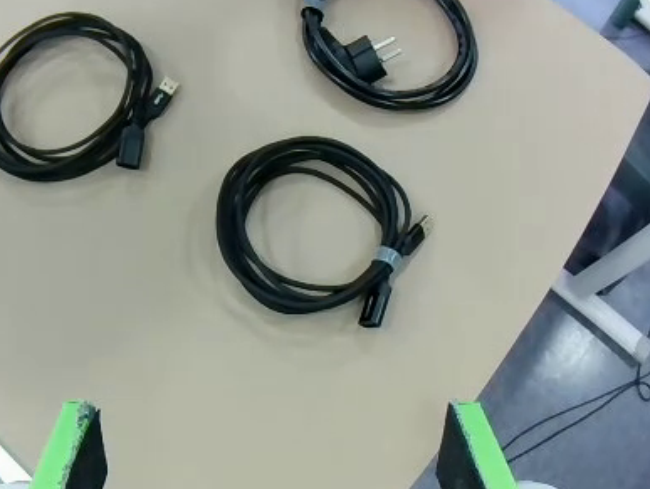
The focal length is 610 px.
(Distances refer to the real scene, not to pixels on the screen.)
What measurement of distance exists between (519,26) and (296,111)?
23.1cm

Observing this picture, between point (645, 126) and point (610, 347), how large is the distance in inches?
21.34

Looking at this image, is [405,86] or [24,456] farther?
[405,86]

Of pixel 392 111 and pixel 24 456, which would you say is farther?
pixel 392 111

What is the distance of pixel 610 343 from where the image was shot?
1335 mm

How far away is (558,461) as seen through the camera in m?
1.24

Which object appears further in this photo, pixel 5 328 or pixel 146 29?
pixel 146 29

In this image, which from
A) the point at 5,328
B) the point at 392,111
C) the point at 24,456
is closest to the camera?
the point at 24,456

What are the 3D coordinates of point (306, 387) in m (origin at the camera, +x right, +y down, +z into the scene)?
(-0.011, 0.096, 0.400)

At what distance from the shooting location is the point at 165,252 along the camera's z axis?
423 mm

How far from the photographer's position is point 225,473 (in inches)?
14.86

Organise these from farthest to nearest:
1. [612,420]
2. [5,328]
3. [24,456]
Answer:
[612,420] → [5,328] → [24,456]

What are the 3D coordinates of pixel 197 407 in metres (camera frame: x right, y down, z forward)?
(-0.084, 0.110, 0.390)

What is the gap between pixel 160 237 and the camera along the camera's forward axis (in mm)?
427

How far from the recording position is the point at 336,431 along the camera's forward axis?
392 millimetres

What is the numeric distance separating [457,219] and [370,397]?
0.15 meters

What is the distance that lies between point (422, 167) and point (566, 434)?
1052mm

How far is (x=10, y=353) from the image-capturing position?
15.37 inches

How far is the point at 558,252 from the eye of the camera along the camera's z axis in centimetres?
44.7

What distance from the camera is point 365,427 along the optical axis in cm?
39.4

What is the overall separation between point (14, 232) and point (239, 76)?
0.715 feet

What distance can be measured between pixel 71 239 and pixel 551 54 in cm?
43.9

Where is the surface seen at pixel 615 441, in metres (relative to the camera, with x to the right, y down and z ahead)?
(0.692, 0.448, 1.263)
